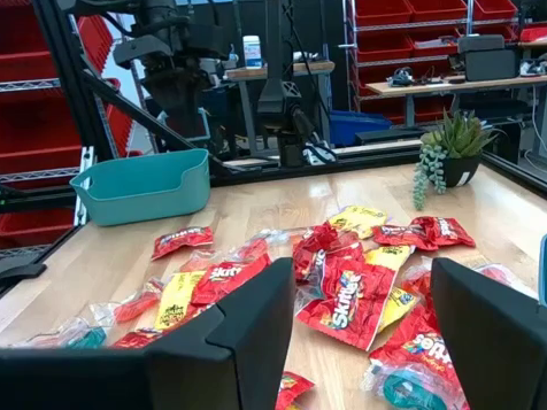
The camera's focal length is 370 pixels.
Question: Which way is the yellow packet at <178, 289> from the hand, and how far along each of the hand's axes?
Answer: 168 millimetres to the left, 160 millimetres down and 234 millimetres forward in the gripper frame.

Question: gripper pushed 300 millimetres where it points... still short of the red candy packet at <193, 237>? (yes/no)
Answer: Yes

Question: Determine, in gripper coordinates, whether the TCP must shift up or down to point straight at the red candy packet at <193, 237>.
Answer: In the gripper's own frame, the vertical direction toward the red candy packet at <193, 237> is down.

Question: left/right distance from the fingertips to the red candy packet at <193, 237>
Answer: Should be 198 millimetres to the left.

